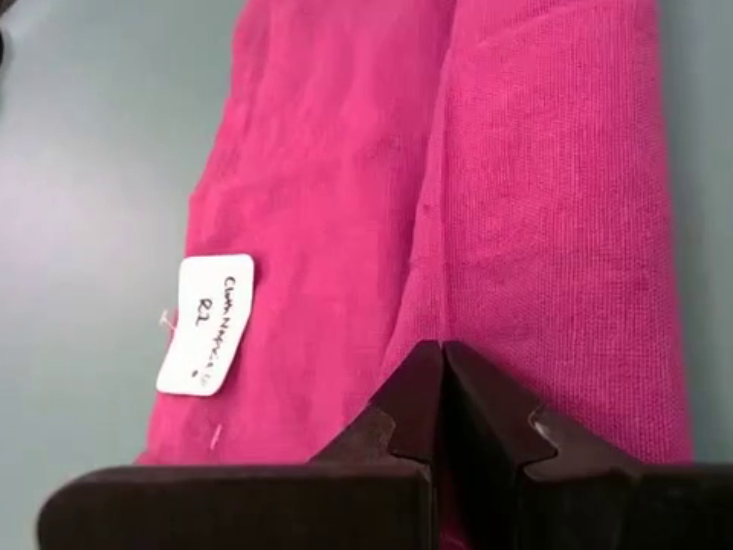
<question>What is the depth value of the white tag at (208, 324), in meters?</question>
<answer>0.170 m</answer>
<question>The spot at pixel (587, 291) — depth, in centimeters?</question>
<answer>9.5 cm</answer>
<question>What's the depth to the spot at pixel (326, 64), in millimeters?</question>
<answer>175 mm</answer>
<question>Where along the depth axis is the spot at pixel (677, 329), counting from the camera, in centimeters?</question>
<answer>8.8 cm</answer>
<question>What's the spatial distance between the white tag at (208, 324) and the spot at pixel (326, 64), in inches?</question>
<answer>3.9 in</answer>
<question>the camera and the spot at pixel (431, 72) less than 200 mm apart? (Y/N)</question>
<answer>Y</answer>
